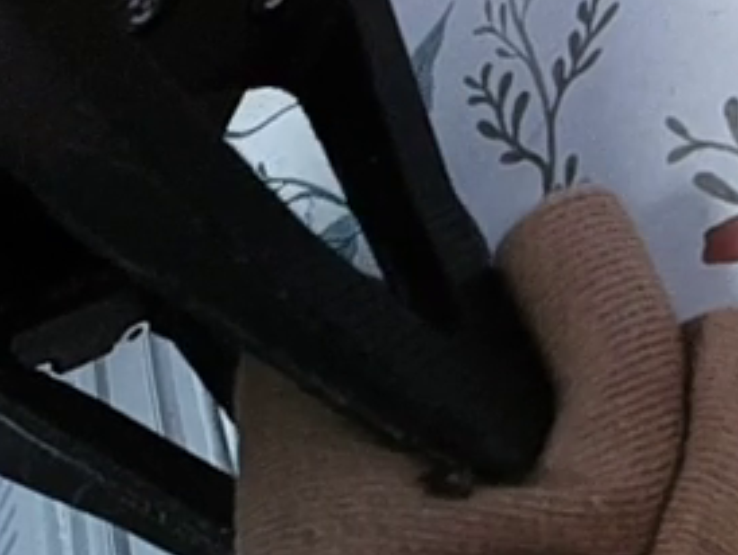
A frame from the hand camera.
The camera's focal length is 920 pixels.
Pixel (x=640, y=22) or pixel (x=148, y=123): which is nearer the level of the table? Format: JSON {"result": "pixel (x=640, y=22)"}
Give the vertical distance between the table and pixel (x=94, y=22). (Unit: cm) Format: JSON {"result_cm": 7.6}
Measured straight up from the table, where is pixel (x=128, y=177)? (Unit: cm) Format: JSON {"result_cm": 6.8}
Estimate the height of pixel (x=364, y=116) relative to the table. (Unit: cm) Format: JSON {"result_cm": 3.9}
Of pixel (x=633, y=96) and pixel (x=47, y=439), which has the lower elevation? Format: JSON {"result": "pixel (x=633, y=96)"}
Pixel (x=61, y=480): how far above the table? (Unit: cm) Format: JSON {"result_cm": 5.3}
